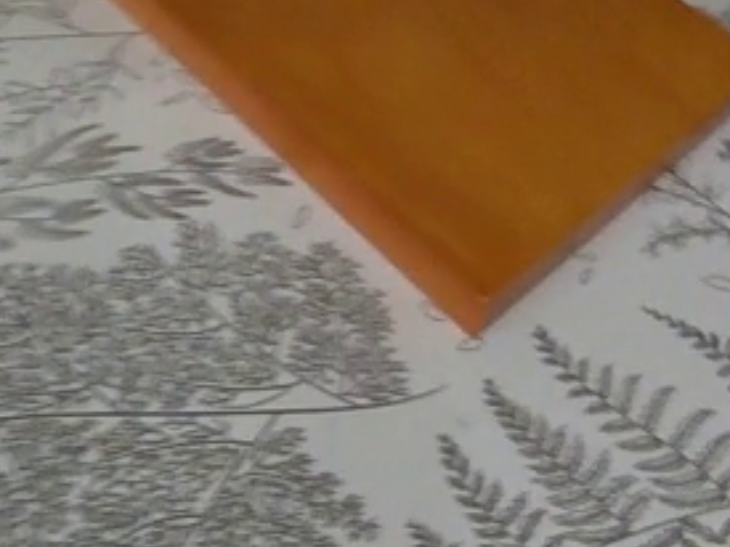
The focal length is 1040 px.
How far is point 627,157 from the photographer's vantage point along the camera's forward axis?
0.884 ft

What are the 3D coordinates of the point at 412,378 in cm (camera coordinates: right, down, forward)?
(1.1, 2.4, 24.8)

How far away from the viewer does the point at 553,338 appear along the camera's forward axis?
0.257 meters

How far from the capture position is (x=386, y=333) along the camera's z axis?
0.254m

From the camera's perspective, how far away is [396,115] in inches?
10.61

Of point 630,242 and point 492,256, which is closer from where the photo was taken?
point 492,256

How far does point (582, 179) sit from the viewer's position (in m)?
0.264

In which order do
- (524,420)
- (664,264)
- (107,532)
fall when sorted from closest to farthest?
(107,532), (524,420), (664,264)

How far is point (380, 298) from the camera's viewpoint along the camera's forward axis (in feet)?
0.848

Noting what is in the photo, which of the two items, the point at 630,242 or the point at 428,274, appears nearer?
the point at 428,274

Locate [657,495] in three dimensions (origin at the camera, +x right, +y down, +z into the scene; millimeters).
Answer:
(64, 48, 239)

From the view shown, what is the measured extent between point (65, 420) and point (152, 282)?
40 mm

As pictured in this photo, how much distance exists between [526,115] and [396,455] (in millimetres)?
96

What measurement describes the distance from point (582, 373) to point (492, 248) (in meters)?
0.036

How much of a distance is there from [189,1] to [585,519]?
0.169 metres

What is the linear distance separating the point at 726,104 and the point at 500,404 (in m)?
0.108

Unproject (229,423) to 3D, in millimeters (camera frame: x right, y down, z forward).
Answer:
(-31, 33, 238)

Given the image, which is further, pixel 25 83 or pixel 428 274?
pixel 25 83

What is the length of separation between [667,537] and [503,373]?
49mm

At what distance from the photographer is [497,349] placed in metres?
0.255

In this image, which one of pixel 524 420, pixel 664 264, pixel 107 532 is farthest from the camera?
pixel 664 264

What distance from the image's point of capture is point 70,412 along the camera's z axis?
235 millimetres

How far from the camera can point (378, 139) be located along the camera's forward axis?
265 millimetres
